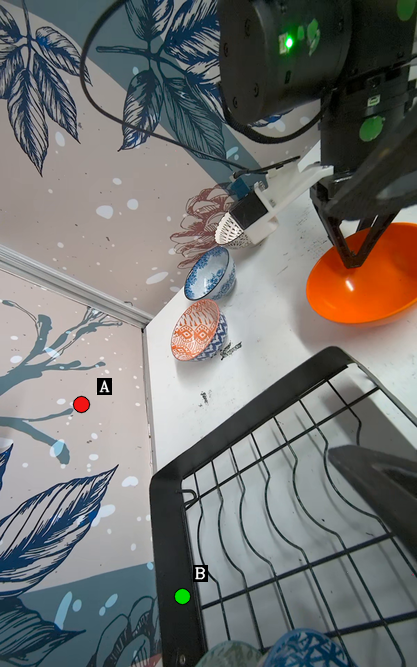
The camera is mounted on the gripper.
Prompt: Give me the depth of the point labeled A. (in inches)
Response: About 18.6 in

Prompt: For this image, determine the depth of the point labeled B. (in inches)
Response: About 9.8 in

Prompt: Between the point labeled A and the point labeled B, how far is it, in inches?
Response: About 13.2 in

